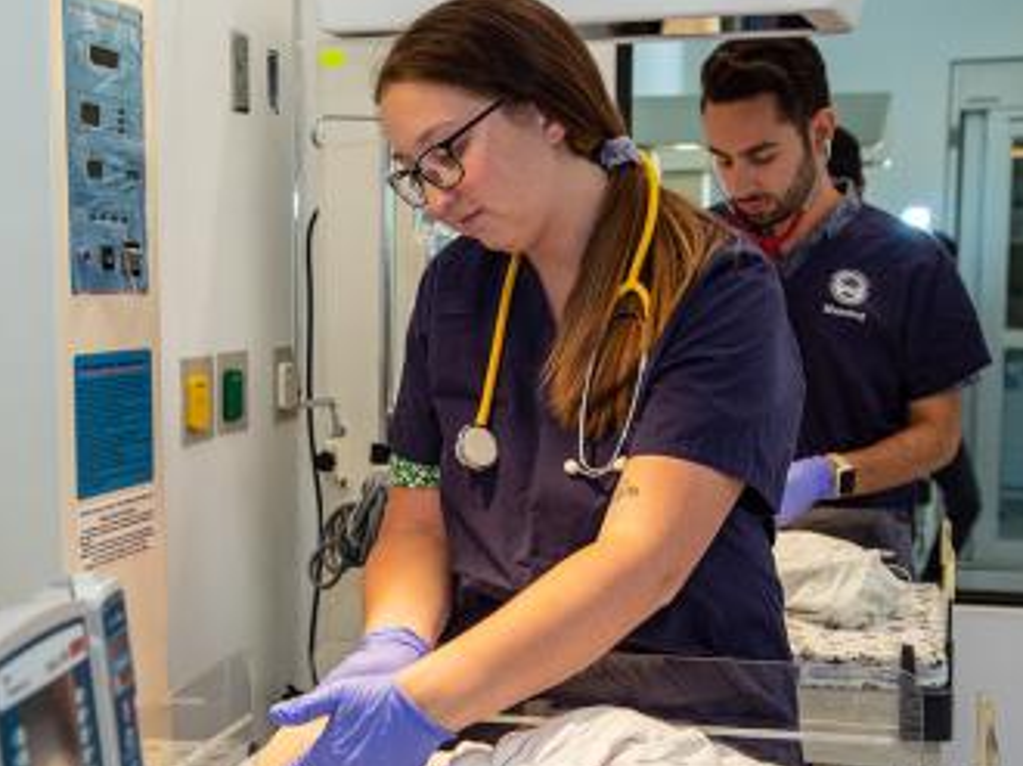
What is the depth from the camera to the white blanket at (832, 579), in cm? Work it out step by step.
Edges: (775, 565), (907, 598)
Real span across the line of sight ≈ 21.5 cm
Span in pixels = √((907 - 775)² + (598 - 565)²) = 136 px
Focal length ≈ 1420 px
Depth = focal length · real span / span in pixels = 1420 · 21.5 / 136 = 224.5 cm
